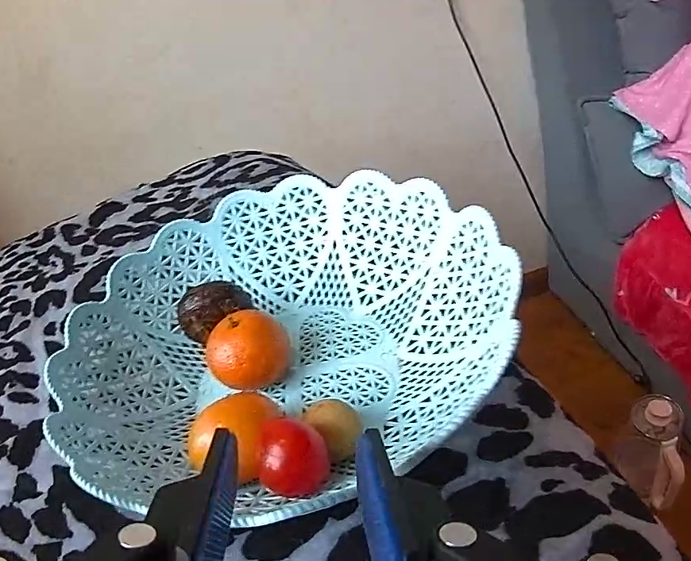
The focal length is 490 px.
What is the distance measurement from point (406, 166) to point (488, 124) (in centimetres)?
23.8

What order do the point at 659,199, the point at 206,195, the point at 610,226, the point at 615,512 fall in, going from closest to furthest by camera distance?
the point at 615,512
the point at 206,195
the point at 659,199
the point at 610,226

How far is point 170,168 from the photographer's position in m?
0.994

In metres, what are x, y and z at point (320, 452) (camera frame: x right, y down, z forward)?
(-0.008, 0.060, 0.162)

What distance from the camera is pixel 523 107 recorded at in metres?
1.125

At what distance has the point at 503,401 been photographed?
202mm

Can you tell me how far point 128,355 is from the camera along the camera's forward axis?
0.242 metres

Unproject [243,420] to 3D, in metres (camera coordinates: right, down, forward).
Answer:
(-0.039, 0.054, 0.179)

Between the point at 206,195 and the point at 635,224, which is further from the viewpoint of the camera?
the point at 635,224

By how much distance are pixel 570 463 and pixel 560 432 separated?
0.72 inches

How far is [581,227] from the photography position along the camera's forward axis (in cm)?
111.8

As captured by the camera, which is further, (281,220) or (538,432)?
(281,220)

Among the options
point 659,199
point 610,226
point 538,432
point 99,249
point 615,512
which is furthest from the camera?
point 610,226

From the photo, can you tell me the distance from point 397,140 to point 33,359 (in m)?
0.947

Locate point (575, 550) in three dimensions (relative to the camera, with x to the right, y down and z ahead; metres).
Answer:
(0.082, 0.089, 0.136)

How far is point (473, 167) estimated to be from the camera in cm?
116.4

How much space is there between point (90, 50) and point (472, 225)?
95.9cm

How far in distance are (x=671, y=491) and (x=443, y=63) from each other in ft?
3.294

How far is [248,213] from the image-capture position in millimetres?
296

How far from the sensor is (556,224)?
122.7 cm

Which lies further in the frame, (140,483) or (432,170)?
(432,170)

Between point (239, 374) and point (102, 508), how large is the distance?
9.2cm

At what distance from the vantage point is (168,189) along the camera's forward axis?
19.85 inches
